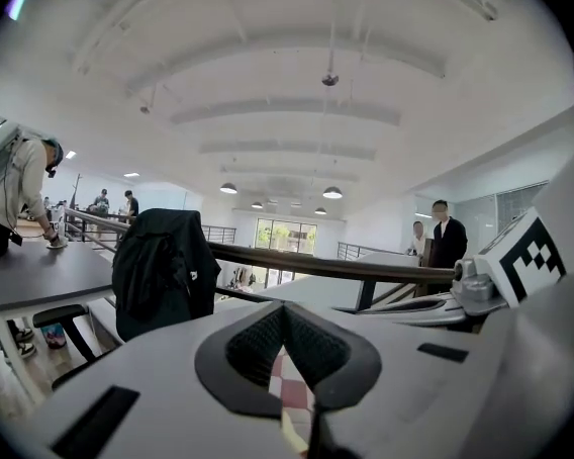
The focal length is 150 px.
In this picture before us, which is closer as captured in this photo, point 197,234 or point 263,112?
point 197,234

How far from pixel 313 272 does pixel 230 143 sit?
11.914 ft

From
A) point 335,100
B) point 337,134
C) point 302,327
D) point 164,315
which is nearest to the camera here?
point 302,327

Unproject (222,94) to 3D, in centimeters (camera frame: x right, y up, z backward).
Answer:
(-100.2, 214.7, -183.3)

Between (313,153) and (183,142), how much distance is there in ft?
10.23

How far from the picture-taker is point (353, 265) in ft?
1.73

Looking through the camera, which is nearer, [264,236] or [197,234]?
[197,234]

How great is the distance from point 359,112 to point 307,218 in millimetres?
3409

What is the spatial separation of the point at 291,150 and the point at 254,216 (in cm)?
272.8

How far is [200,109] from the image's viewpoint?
2.12 m

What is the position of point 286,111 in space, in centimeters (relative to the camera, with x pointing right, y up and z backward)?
(0.1, 192.5, -212.8)

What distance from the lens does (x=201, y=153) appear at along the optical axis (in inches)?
129.85

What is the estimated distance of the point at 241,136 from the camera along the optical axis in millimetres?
2904

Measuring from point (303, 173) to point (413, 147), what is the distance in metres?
2.47

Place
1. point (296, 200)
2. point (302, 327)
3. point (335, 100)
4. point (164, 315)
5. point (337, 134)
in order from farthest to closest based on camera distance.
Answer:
point (296, 200), point (337, 134), point (335, 100), point (164, 315), point (302, 327)

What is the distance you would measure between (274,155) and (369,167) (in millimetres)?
2181

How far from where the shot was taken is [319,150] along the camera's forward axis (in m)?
2.96

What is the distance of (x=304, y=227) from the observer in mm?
4967

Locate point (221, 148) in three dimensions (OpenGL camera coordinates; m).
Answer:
(-1.533, 1.934, -3.190)

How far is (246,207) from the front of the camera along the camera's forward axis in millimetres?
5061

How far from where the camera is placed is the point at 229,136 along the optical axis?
2.91 meters

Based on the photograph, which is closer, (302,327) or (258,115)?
(302,327)

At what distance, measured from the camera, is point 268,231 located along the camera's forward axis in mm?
5051
